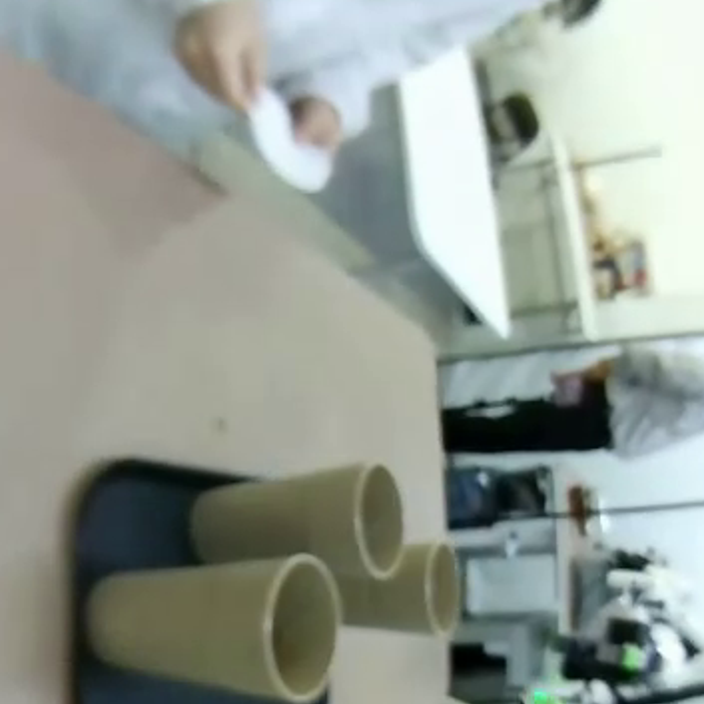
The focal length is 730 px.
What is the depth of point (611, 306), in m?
3.399
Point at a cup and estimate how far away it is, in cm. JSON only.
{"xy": [244, 627], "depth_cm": 40.7}
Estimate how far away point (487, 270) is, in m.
1.568
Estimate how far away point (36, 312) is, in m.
0.477
